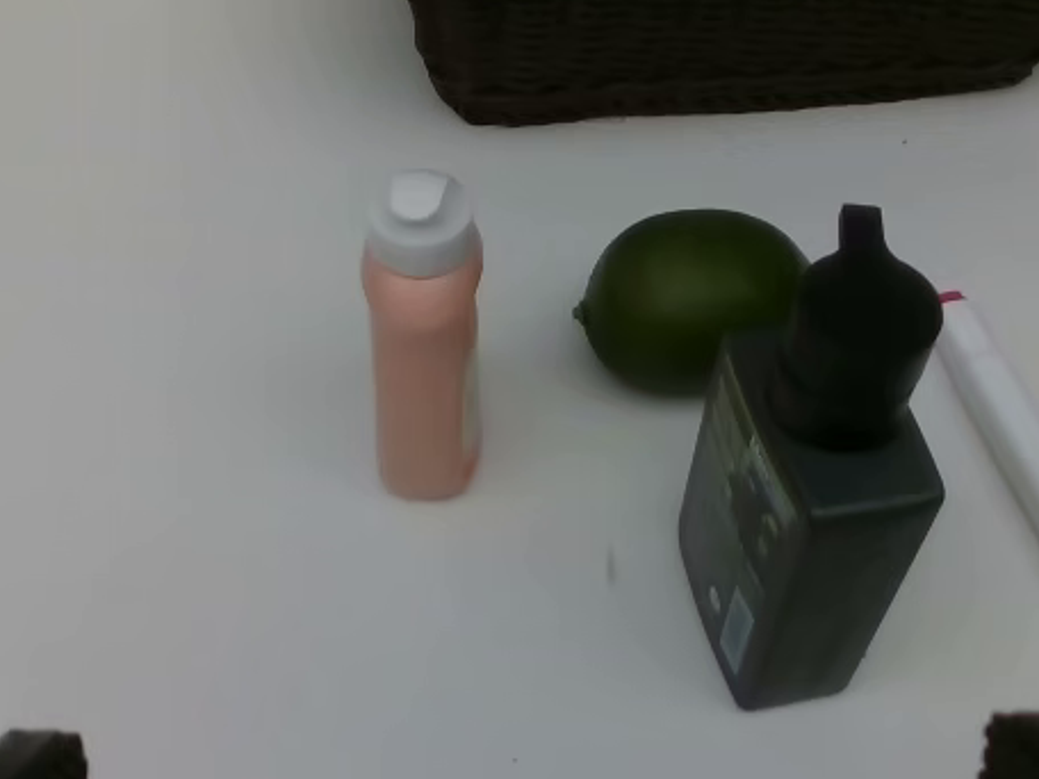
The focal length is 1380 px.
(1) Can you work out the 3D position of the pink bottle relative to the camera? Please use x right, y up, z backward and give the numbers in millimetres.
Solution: -14, 41, -351
